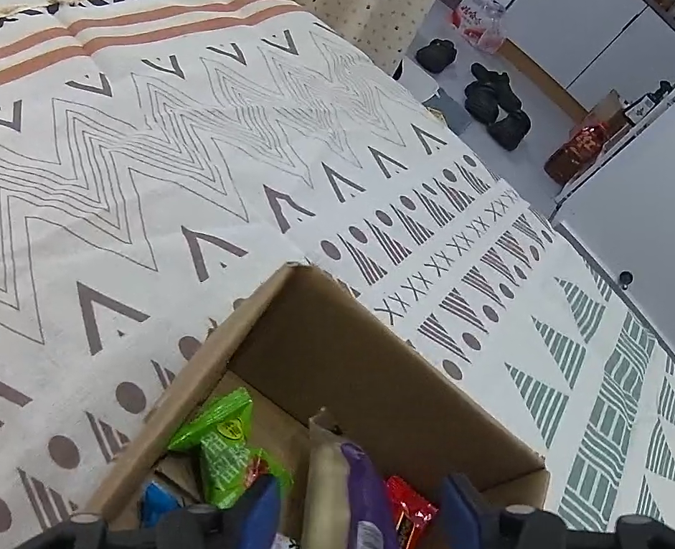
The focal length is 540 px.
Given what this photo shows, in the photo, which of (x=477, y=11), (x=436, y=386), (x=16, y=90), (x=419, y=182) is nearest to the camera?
(x=436, y=386)

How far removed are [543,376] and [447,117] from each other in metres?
1.404

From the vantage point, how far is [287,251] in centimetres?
36.6

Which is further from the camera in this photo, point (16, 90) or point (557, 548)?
point (16, 90)

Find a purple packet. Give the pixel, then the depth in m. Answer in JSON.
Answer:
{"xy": [370, 537], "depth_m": 0.199}

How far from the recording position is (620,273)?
1.493 metres

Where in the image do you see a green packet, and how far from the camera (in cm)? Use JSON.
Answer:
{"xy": [223, 448], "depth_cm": 21.6}

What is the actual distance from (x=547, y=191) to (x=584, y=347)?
4.545 ft

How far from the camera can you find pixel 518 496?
21.6 centimetres

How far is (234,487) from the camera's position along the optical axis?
0.702 feet

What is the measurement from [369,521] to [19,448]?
0.166 meters

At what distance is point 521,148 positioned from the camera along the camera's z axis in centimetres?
183.6

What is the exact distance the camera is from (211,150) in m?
0.398

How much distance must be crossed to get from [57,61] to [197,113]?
137 mm

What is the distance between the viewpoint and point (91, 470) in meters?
0.218

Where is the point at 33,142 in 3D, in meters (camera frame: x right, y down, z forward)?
(-0.211, -0.100, 0.323)

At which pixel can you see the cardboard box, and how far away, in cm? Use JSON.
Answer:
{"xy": [367, 346], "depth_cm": 22.5}

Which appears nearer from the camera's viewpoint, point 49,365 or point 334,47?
point 49,365

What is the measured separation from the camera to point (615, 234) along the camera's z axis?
4.822 feet

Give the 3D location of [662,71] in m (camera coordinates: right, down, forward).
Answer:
(1.485, -1.018, 2.042)
